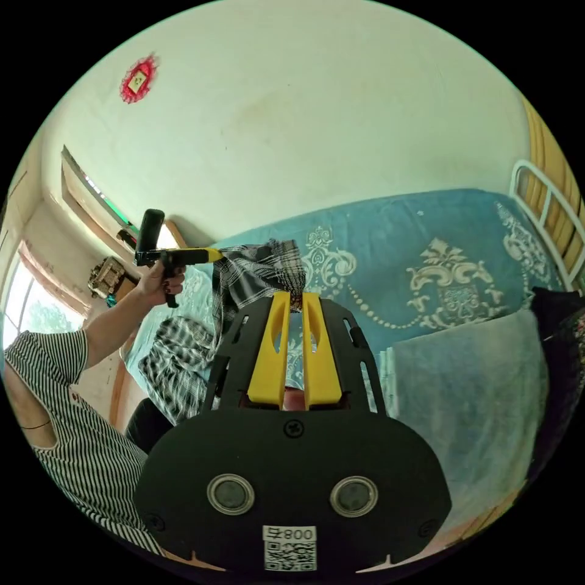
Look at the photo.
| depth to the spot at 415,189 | 17 inches |
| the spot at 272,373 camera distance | 3 inches |
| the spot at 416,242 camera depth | 15 inches |
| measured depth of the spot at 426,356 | 7 inches |
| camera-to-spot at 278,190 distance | 23 inches |
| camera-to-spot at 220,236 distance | 34 inches |
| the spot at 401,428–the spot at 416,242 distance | 19 inches |
